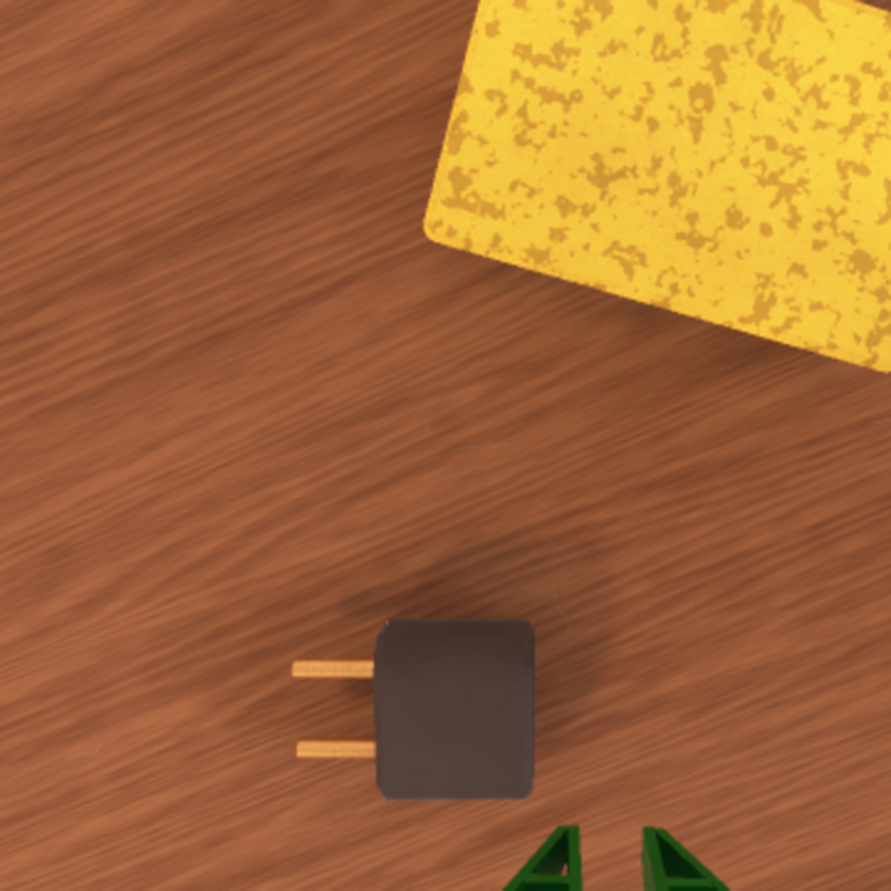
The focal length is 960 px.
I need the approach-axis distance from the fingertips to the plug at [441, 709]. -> 2.2 inches
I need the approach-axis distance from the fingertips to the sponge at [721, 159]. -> 1.9 inches
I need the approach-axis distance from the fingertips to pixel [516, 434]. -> 3.1 inches
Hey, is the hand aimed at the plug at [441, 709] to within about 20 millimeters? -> No
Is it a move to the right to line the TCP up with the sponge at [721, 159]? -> Yes
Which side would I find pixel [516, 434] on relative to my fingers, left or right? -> Left
